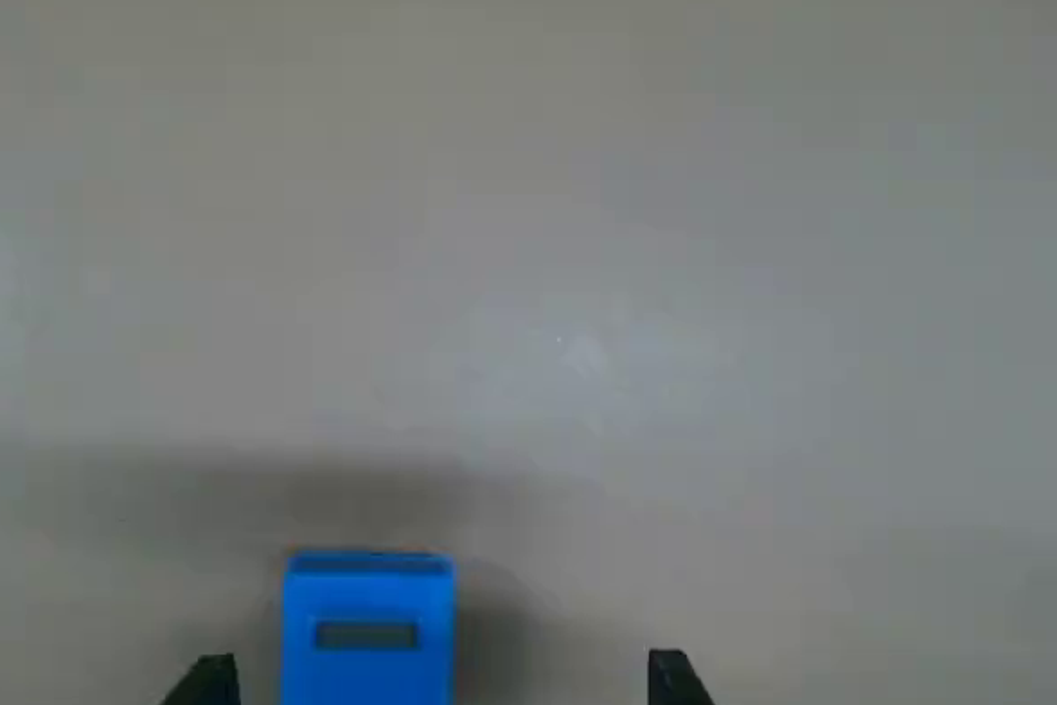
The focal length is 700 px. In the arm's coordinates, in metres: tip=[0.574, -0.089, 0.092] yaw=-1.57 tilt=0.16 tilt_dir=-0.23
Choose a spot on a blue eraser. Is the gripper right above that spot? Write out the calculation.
Blue eraser: at (367, 689)
Going straight down, the gripper lands at: (453, 599)
Offset right in the image: about -0.026 m
Offset up in the image: about -0.026 m
Image right, in the arm's axes = (cos(yaw), sin(yaw)) = (cos(-1.57), sin(-1.57)) = (0.001, -1.000)
Image up, in the arm's axes = (-sin(yaw), cos(yaw)) = (1.000, 0.001)
Move = offset right * image right + offset up * image up = -0.026 * (0.001, -1.000) + (-0.026) * (1.000, 0.001) = (-0.026, 0.026) m
Goal = tip + move = (0.574, -0.089) + (-0.026, 0.026) = (0.548, -0.063) m
Length of the move = sqrt((-0.026)^2 + 0.026^2) = 0.037 m
Lined up (within 0.02 m)? 0.037 >= 0.02, so no
